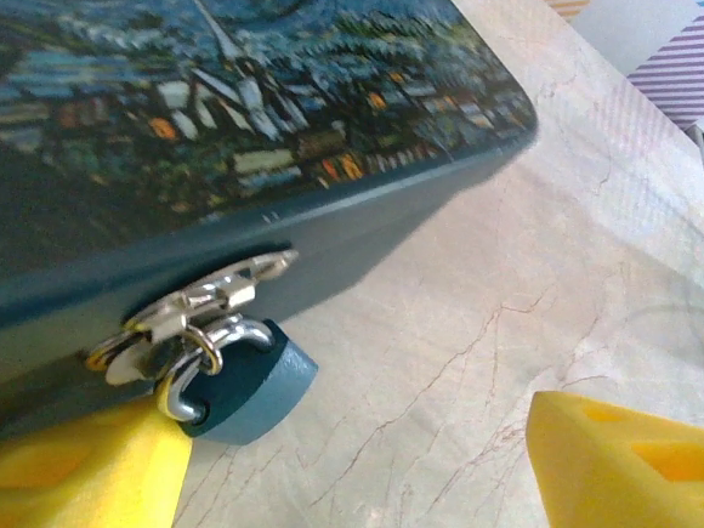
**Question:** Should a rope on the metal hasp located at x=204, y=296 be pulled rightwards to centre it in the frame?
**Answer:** yes

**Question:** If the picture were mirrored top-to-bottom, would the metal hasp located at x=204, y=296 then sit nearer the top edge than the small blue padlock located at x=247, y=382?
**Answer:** no

